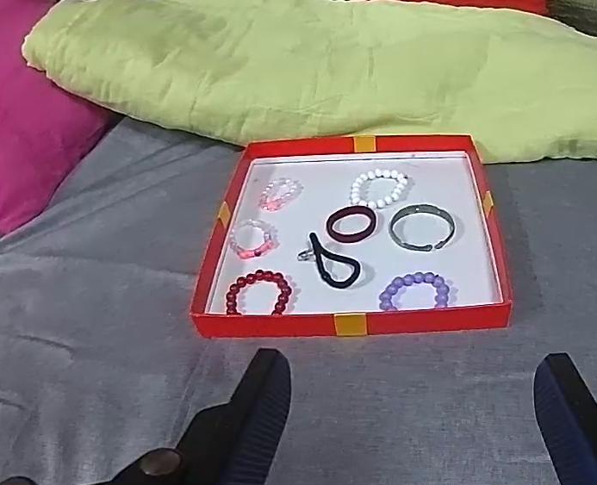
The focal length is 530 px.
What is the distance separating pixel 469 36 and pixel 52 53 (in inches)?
22.38

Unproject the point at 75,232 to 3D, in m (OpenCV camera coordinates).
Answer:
(-0.265, -0.010, 0.586)

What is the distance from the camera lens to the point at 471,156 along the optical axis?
1.887 feet

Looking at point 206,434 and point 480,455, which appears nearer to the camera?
point 206,434

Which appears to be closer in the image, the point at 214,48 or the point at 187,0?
the point at 214,48

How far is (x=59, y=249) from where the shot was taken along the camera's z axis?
567mm

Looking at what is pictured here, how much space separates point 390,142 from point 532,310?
0.27 metres

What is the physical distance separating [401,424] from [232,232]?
273 millimetres

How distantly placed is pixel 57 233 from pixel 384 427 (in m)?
0.44

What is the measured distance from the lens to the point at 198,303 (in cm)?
46.1

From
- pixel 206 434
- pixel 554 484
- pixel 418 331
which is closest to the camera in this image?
pixel 206 434

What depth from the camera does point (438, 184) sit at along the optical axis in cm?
55.8

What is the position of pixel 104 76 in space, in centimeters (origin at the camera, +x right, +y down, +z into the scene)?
(-25.9, -20.8, 63.2)

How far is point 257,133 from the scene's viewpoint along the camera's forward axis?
0.63 m

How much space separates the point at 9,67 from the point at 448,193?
636 millimetres

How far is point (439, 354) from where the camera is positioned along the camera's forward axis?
400 mm

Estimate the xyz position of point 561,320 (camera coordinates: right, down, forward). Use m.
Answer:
(0.219, 0.068, 0.404)

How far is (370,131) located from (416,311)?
0.29 m

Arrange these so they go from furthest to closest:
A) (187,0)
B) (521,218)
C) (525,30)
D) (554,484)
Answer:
(187,0)
(525,30)
(521,218)
(554,484)

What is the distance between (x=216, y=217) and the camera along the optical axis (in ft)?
1.73

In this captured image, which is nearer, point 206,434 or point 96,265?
point 206,434

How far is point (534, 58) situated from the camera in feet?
1.98

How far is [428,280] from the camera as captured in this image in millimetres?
452
